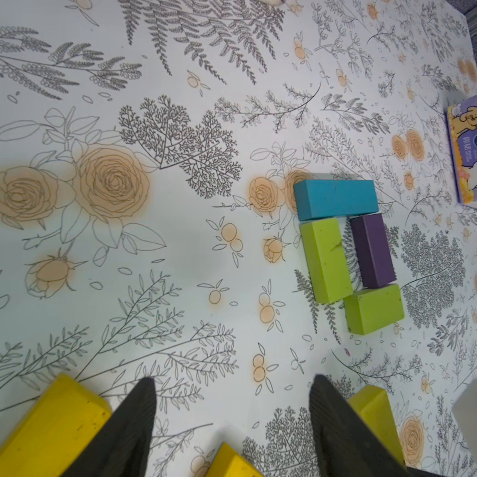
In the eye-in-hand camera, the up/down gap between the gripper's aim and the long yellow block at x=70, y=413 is 2.8 centimeters down.
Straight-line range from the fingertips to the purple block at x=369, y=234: 19.7 centimeters.
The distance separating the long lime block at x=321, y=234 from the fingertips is 14.4 centimeters.
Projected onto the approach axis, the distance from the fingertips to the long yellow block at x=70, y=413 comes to 0.9 centimeters.
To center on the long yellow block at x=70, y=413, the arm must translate left.
